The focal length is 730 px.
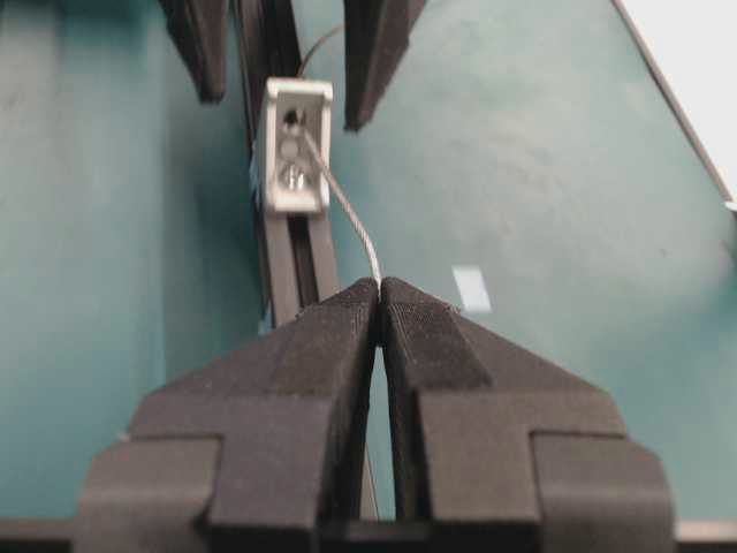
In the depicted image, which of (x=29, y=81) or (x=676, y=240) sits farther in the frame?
(x=676, y=240)

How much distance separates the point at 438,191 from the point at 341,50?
0.085m

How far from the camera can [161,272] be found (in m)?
0.235

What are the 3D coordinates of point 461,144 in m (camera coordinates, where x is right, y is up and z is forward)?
(0.044, 0.053, 0.304)

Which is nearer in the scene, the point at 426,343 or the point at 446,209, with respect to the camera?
the point at 426,343

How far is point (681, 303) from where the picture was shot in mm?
278

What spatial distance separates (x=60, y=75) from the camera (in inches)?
10.84

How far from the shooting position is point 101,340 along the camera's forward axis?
12.7 cm

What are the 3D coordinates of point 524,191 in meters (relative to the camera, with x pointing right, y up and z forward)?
(0.068, 0.032, 0.296)

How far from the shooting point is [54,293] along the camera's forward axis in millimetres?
222

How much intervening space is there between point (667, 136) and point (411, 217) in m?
0.145

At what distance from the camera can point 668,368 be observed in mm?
103

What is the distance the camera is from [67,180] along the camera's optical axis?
24.8 centimetres

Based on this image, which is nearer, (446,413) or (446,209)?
(446,413)

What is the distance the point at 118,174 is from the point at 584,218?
0.179 metres

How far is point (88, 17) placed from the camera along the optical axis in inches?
11.73

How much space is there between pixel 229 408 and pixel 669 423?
0.181 feet
